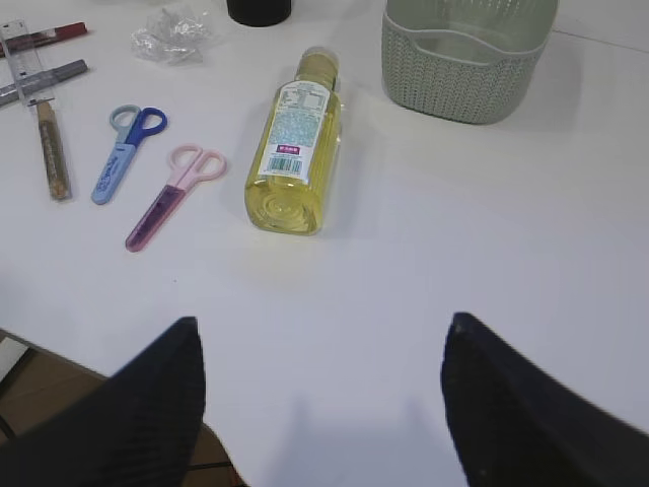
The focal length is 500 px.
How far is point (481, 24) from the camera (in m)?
0.608
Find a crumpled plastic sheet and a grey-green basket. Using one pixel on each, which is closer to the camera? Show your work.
Crumpled plastic sheet: pixel (170, 30), depth ≈ 59.1 cm
Grey-green basket: pixel (466, 46), depth ≈ 42.9 cm
Depths: 42.9 < 59.1
Closer: grey-green basket
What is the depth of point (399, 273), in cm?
39.6
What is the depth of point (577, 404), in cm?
7.9
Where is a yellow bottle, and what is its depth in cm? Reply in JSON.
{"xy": [292, 142], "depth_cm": 39.4}
